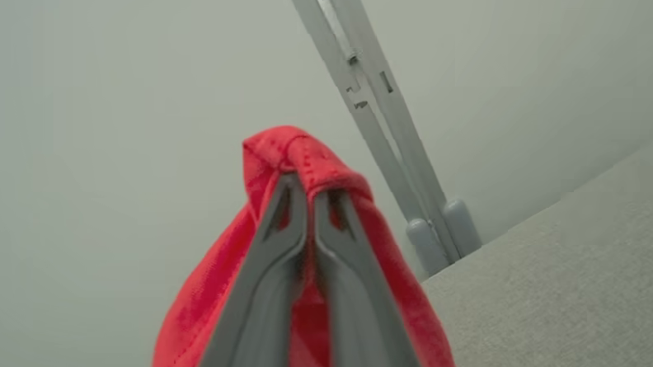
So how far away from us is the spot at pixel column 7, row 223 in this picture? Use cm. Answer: approximately 55cm
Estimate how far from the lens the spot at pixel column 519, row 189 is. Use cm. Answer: approximately 73cm
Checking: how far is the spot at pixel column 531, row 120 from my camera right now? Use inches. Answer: approximately 27in
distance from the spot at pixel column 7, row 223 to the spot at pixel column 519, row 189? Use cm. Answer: approximately 83cm
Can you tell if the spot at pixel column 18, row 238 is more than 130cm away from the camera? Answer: nope
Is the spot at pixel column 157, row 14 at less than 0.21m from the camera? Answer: nope
